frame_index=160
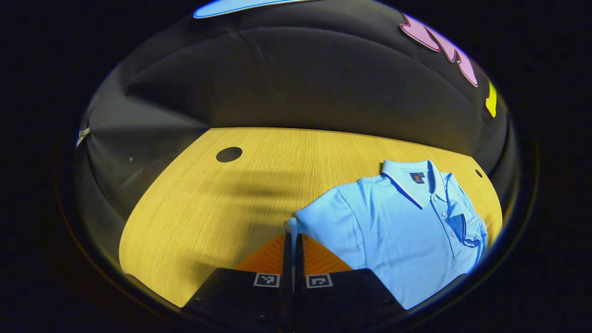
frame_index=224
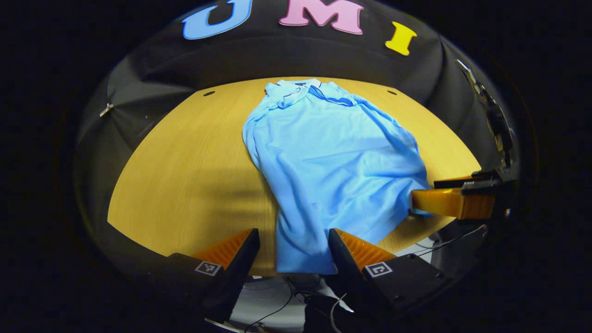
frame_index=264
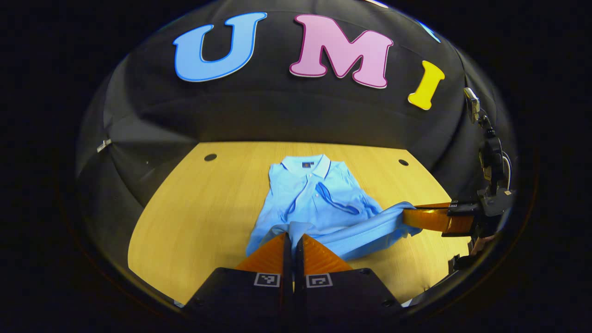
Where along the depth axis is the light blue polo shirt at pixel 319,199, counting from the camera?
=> About 36.3 centimetres.
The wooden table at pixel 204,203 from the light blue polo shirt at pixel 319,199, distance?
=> About 30.8 centimetres.
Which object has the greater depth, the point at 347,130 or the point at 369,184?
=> The point at 347,130.
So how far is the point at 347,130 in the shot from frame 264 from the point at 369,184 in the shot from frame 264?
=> About 27.3 centimetres.
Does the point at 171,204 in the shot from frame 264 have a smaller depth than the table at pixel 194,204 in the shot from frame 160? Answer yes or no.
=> No.
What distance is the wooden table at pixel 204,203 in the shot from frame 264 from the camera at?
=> About 33.5 centimetres.
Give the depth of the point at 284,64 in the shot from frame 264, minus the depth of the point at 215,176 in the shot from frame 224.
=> 14.5 centimetres.
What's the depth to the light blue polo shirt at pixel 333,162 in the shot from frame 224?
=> About 20.3 centimetres.
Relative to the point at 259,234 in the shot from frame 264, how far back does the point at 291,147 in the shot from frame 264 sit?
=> About 33.0 centimetres.
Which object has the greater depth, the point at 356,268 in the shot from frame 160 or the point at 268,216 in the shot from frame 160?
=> The point at 268,216 in the shot from frame 160.
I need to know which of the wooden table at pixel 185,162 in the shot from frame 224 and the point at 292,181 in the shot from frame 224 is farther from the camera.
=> The wooden table at pixel 185,162 in the shot from frame 224.
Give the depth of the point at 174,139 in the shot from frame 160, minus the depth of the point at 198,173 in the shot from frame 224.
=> 11.2 centimetres.
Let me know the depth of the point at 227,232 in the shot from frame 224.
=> About 14.2 centimetres.
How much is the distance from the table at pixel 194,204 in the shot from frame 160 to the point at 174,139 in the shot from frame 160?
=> About 29.5 centimetres.
